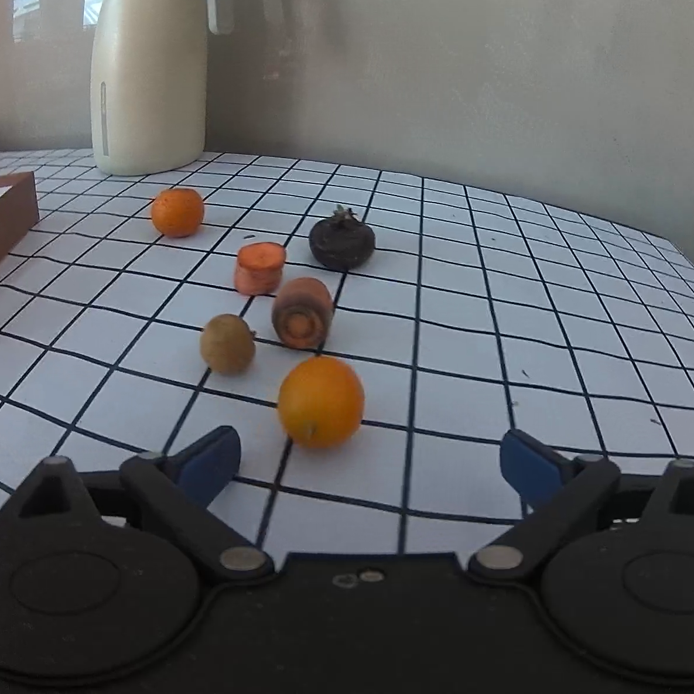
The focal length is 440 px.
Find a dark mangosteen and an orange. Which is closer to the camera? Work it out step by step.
Dark mangosteen: at (341, 242), depth ≈ 26.9 cm
Orange: at (320, 402), depth ≈ 14.7 cm
Comparison: 14.7 < 26.9
Closer: orange
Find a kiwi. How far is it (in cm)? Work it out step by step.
Position in the image: (226, 343)
Endpoints: (227, 313), (227, 375)
Apparent size = 375 - 313 = 62 px
Actual size ≈ 2.7 cm
Depth = focal length * actual size / apparent size = 440 * 2.7 / 62 = 19.2 cm
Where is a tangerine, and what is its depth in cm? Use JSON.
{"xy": [177, 212], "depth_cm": 27.5}
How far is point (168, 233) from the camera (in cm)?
28.4
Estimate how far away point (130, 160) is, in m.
0.376
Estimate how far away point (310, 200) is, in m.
0.374
